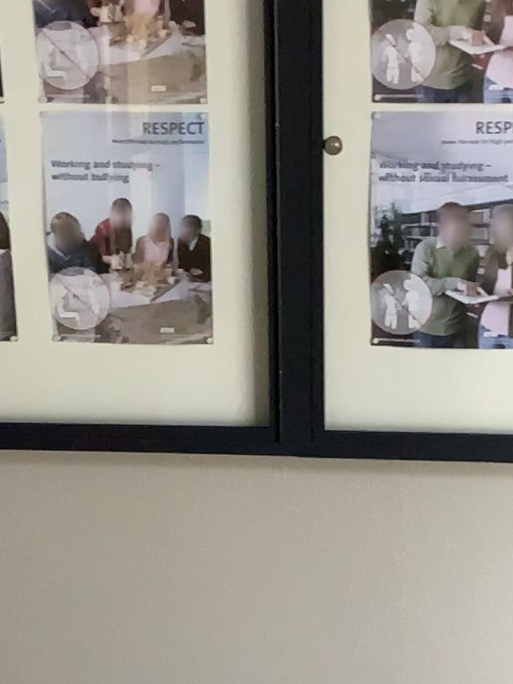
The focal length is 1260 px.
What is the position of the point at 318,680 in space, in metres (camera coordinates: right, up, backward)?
(0.12, -0.64, -2.42)

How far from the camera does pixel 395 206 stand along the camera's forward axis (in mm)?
2173

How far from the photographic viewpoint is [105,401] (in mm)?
2362

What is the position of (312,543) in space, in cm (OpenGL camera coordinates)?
(10, -37, -236)

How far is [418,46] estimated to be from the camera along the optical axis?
82.7 inches

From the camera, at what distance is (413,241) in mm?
2186

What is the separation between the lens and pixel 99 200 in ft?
7.40

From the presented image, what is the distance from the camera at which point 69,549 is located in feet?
7.98

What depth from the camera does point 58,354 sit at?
2.34m

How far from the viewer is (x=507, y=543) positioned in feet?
7.56

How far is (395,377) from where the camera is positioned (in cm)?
226

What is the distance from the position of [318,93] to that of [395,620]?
0.99 metres

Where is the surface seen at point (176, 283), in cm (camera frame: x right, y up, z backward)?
(-14, 11, -227)
